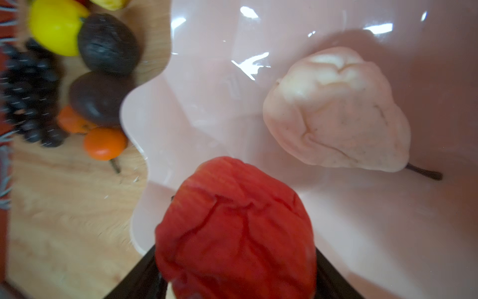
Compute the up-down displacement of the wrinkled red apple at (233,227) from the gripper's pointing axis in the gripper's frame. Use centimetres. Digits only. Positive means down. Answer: -3
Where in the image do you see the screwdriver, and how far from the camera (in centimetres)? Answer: not in frame
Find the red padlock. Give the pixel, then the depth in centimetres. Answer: not found
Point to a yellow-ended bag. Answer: not found
